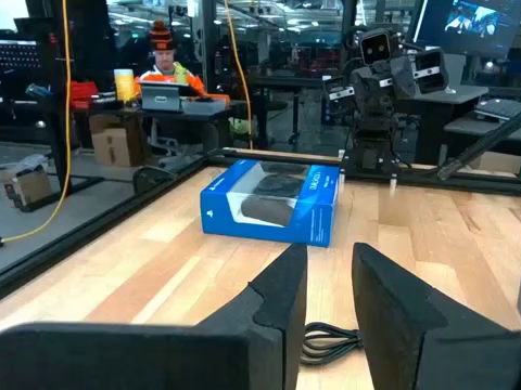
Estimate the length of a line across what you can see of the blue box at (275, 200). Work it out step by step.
Physical span ≈ 18.6 cm
Edge pixels: (202, 192), (335, 207)
Apparent span = √((335 - 202)² + (207 - 192)²) = 134 px
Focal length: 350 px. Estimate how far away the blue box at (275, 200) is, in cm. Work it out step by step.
Depth = focal length × physical span / apparent span = 350 × 18.6 / 134 = 48.6 cm
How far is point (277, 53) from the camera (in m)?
3.11
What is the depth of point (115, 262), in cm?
43.1
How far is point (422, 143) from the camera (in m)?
1.12
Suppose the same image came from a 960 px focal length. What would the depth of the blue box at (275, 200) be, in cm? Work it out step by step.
Depth = focal length × physical span / apparent span = 960 × 18.6 / 134 = 133.3 cm
